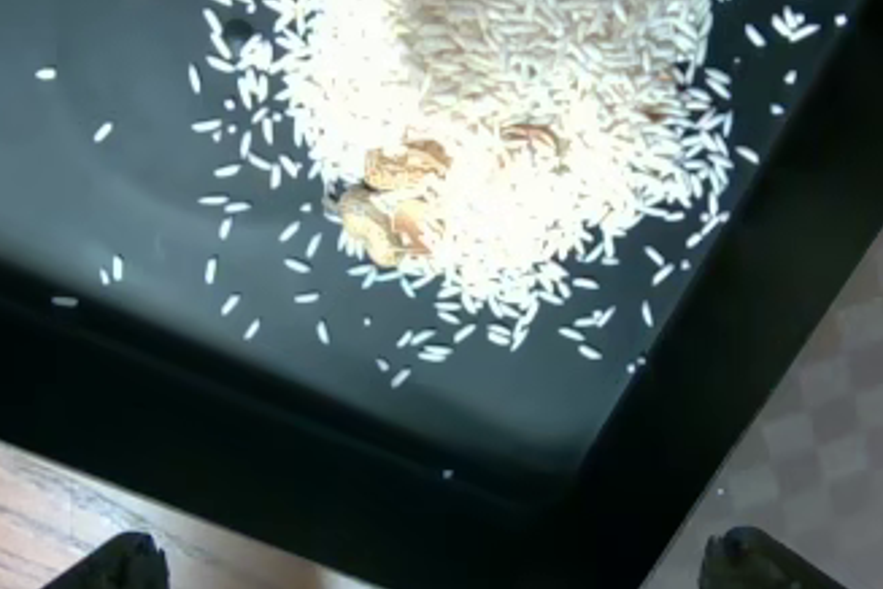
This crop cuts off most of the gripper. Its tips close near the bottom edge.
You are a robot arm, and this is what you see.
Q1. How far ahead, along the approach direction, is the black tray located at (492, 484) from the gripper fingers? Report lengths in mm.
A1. About 117 millimeters

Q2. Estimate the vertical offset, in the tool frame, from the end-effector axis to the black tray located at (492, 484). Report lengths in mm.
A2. Down 85 millimeters

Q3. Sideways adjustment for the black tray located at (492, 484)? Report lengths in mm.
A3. Right 17 millimeters

